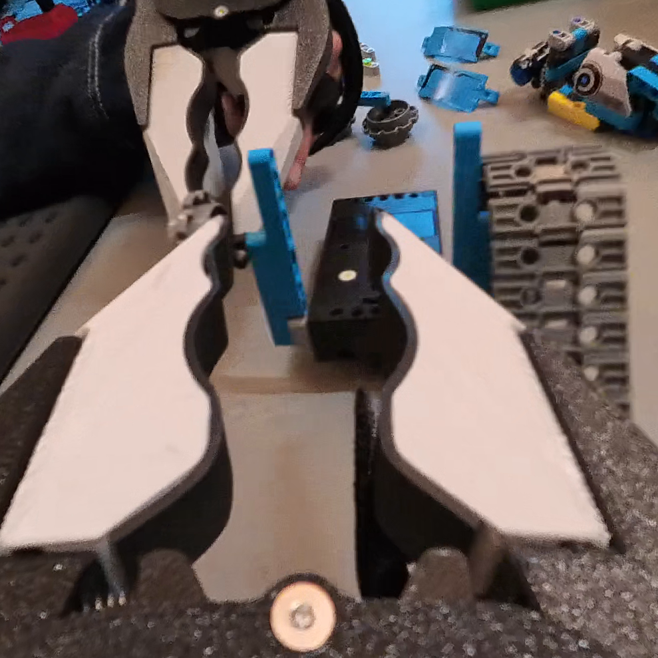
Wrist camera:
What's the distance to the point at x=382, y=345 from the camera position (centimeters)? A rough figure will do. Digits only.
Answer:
23
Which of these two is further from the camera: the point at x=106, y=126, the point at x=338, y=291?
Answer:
point at x=106, y=126
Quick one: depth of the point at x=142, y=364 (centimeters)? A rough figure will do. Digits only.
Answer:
9
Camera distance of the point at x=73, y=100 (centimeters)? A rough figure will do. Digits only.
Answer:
33
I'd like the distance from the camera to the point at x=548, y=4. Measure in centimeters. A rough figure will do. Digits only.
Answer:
45
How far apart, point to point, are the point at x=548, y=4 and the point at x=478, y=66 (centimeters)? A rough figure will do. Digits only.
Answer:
11
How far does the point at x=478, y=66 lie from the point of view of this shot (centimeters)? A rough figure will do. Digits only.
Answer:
41
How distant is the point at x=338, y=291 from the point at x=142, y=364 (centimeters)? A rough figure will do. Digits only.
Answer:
15
